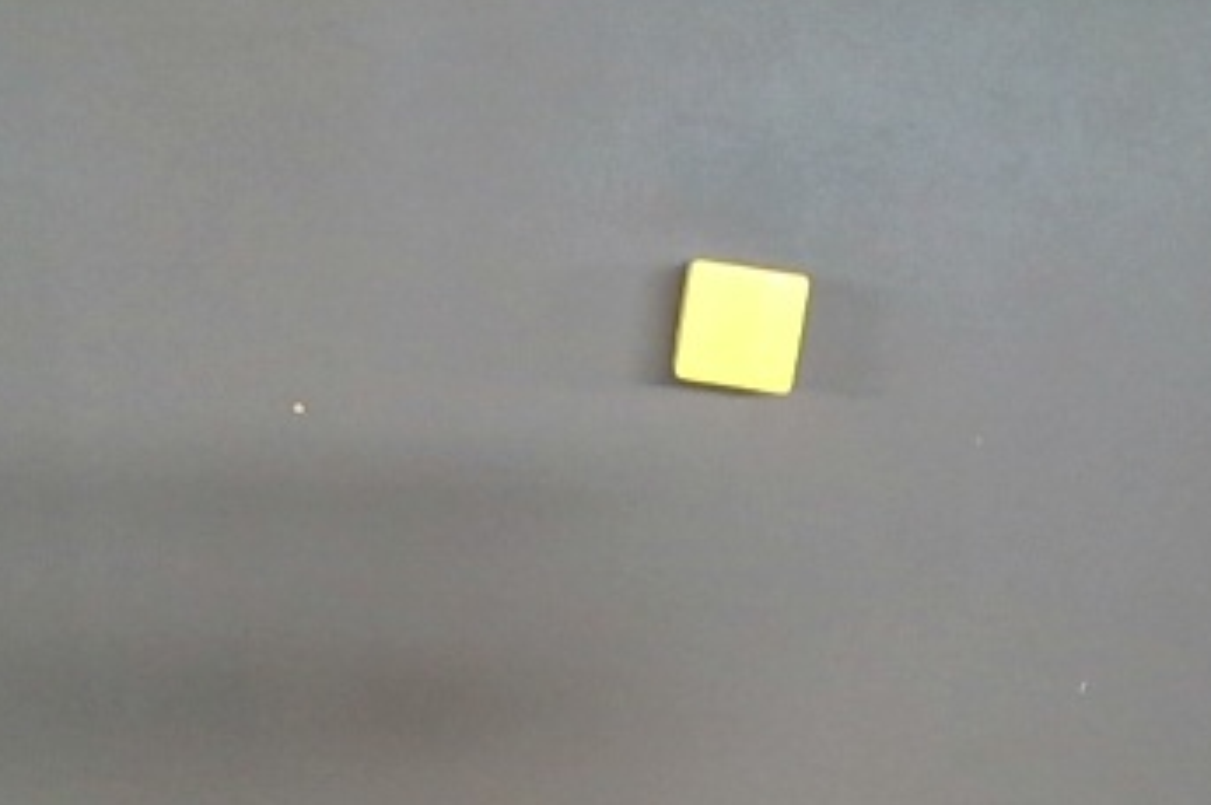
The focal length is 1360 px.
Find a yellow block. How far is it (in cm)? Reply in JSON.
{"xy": [747, 327], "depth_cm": 56.4}
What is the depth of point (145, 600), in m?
0.649
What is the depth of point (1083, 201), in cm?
59.2
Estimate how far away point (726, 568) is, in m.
0.635
